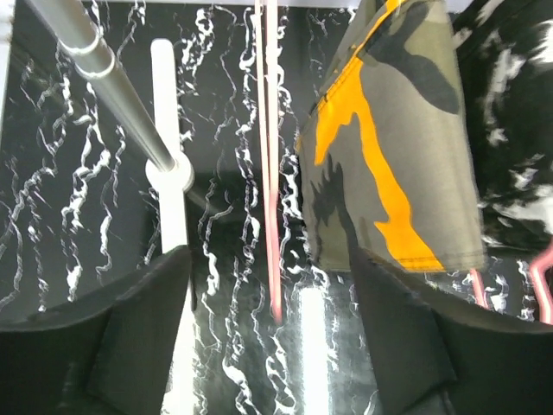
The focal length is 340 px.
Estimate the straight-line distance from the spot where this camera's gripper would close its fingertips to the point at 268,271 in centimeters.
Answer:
30.3

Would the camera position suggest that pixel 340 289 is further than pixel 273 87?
No

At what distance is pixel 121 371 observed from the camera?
82 millimetres

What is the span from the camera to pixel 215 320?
43.2 cm

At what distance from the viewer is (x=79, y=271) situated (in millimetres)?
431

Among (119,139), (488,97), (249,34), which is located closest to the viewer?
(488,97)

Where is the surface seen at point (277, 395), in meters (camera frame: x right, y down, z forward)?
(0.000, 0.233, 0.422)

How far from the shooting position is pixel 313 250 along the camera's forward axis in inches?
17.15

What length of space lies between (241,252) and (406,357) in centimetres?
36.8

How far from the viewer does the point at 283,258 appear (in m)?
0.45

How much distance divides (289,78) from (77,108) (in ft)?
1.00

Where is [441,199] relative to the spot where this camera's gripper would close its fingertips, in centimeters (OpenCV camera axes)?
(11.0, -2.7, 7.2)

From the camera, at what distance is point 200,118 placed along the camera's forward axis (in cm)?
47.6

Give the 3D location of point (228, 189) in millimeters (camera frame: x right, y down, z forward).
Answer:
(-67, -29, 461)

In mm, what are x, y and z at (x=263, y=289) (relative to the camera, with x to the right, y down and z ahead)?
(-19, 103, 442)

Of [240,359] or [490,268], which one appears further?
[490,268]

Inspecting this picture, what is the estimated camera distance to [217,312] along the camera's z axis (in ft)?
1.42

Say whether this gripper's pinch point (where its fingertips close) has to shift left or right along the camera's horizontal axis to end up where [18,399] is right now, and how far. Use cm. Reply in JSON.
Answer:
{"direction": "left", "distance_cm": 4.0}

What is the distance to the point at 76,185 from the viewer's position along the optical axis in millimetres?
449

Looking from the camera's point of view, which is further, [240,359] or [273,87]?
[273,87]

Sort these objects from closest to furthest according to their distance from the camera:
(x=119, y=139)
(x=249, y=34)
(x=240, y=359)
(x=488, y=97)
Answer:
(x=488, y=97)
(x=240, y=359)
(x=119, y=139)
(x=249, y=34)

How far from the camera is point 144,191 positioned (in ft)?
1.49

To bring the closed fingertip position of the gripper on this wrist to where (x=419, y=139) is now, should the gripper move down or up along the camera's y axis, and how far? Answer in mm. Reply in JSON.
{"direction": "up", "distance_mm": 68}

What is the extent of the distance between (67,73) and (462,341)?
1.880 ft

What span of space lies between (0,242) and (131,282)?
1.505 ft

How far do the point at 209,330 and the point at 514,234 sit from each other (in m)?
0.35

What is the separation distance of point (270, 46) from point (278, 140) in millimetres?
147
